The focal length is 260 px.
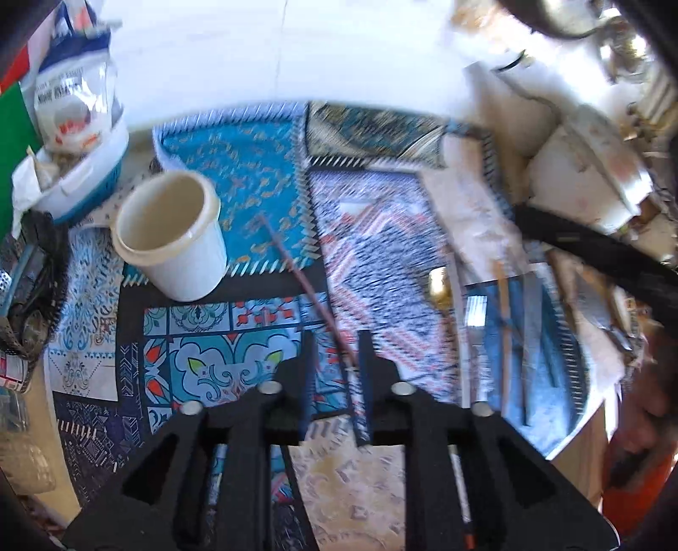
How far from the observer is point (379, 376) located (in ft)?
0.273

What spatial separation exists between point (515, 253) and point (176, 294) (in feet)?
1.478

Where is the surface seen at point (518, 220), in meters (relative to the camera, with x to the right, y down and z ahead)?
(0.093, -0.028, 0.111)

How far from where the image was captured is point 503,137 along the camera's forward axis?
399 millimetres

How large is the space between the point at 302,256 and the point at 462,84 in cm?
37.8

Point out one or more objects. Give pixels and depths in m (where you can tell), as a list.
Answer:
- white cup [170,237]
- thin maroon chopstick [297,276]: 0.259 m

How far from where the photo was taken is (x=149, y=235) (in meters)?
0.181

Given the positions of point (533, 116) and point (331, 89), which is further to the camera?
point (533, 116)

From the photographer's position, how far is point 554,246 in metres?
0.096

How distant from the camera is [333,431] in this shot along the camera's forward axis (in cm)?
20.0

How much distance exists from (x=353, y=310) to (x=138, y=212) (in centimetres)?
22.2

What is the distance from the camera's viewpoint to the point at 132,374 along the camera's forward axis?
0.581ft

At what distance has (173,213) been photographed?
0.191 m

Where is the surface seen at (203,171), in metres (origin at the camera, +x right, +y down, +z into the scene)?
(-0.183, -0.137, 0.297)

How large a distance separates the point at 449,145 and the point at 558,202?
0.789ft

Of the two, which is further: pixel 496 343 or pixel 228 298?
pixel 496 343

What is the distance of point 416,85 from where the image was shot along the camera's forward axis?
31.4cm

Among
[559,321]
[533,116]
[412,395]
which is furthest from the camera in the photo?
[533,116]
